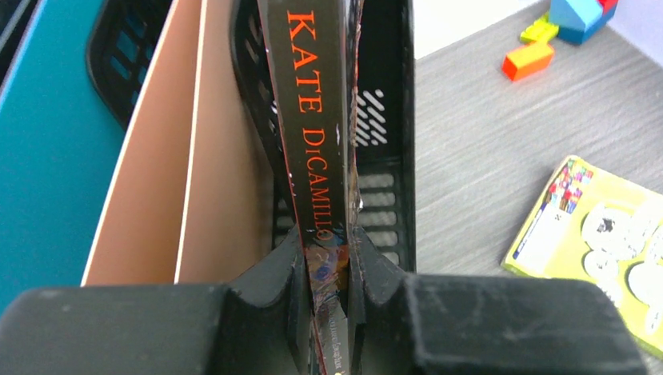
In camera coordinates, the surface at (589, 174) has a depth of 34.2 cm.
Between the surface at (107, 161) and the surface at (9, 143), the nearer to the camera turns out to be the surface at (9, 143).
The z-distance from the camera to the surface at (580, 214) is 33.1 cm.
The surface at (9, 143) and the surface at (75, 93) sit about 4.4 cm from each other.
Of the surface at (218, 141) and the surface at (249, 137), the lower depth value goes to the surface at (218, 141).
